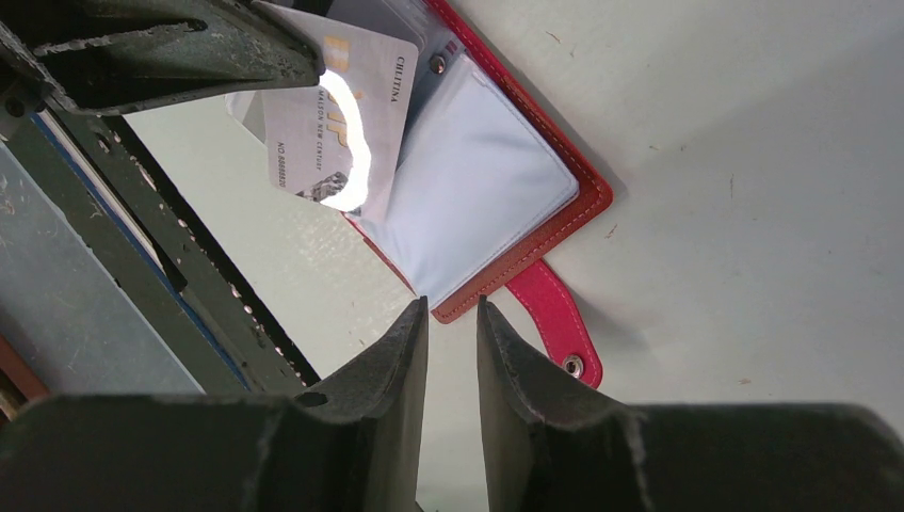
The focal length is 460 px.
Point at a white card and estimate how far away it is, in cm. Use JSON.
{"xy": [334, 123], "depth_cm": 17.7}
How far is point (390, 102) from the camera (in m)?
0.167
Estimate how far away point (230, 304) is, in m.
0.300
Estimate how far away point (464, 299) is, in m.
0.208
